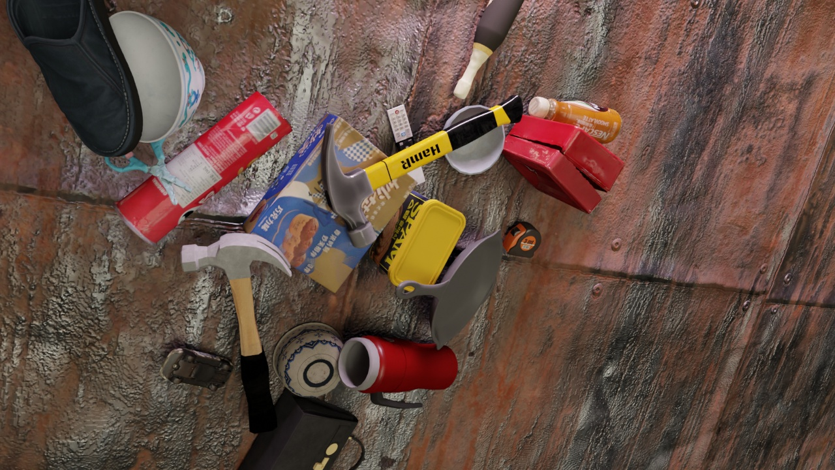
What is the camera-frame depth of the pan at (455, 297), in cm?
89.9
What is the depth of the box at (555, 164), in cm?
93.7
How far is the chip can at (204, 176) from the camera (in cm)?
76.9
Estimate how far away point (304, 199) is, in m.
0.818
